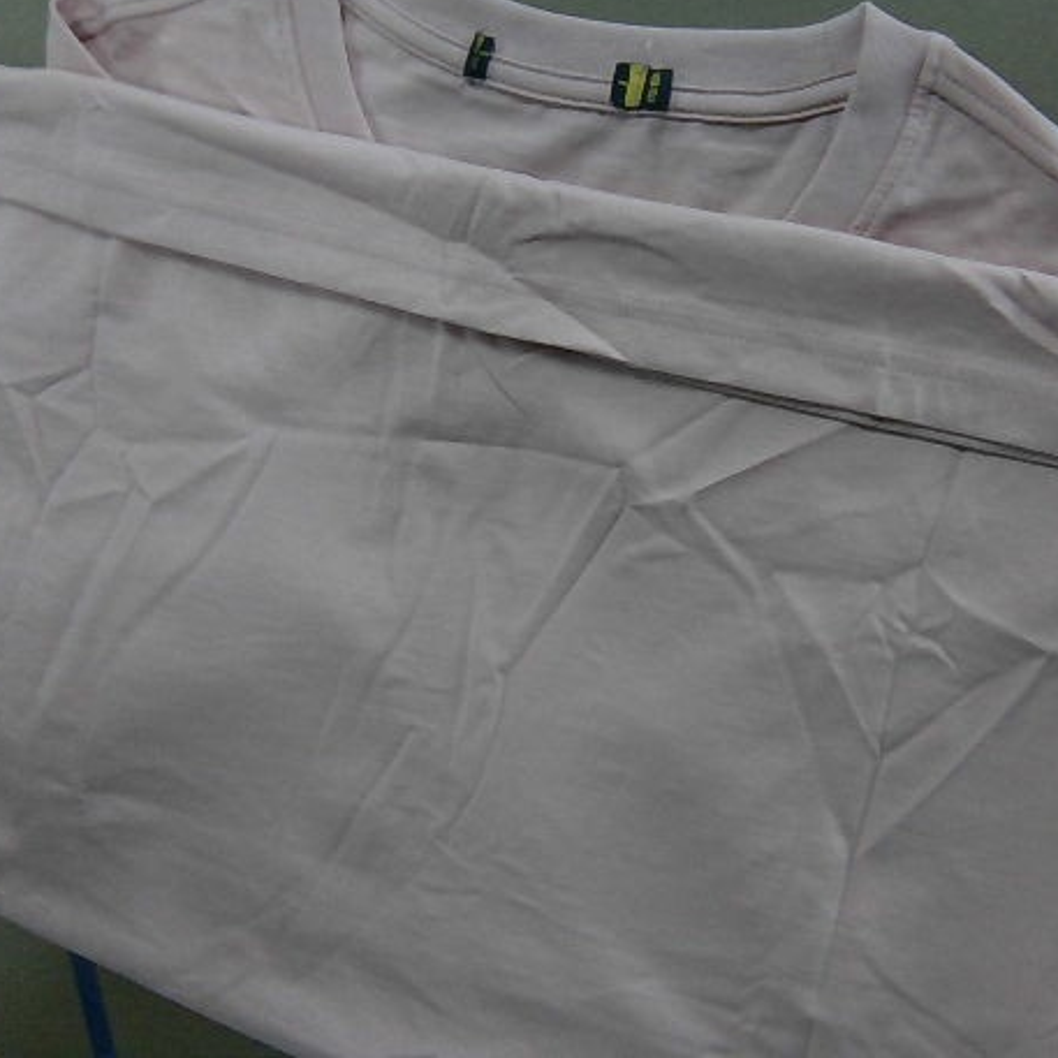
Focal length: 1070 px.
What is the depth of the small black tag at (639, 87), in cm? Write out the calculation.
Actual size ≈ 1.7 cm
Edge pixels: (611, 83), (671, 92)
Apparent size = sqrt((671 - 611)^2 + (92 - 83)^2) = 61 px
Distance from the camera = focal length * actual size / apparent size = 1070 * 1.7 / 61 = 29.8 cm
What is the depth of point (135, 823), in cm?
36.5
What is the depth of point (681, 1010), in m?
0.323
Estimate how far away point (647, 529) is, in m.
0.314
